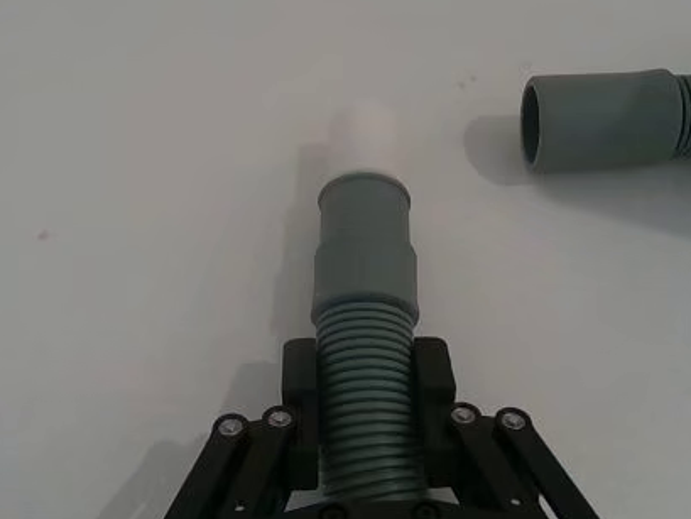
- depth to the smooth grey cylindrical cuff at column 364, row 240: 14.9 cm.
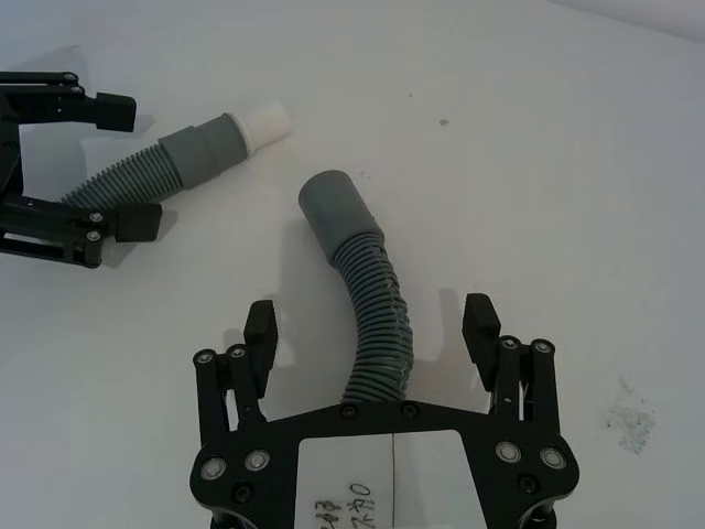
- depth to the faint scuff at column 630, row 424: 15.4 cm.
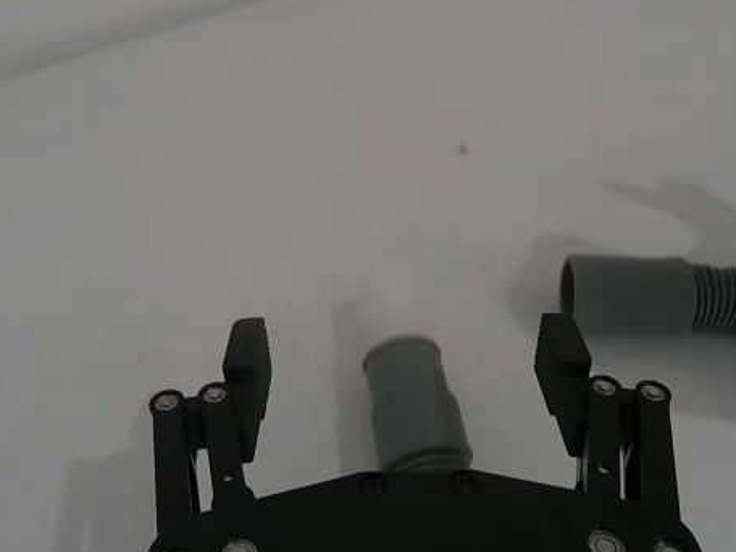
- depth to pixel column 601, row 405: 13.2 cm.
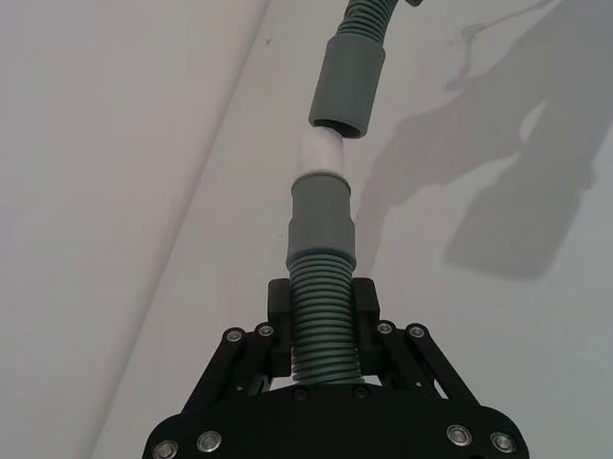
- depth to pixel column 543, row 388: 18.6 cm.
